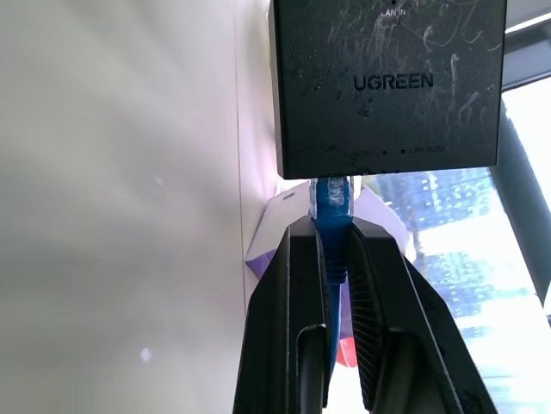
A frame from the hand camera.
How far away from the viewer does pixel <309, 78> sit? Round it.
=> 7 cm
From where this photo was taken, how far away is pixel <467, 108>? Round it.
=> 7 cm
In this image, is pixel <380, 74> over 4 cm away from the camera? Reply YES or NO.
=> YES
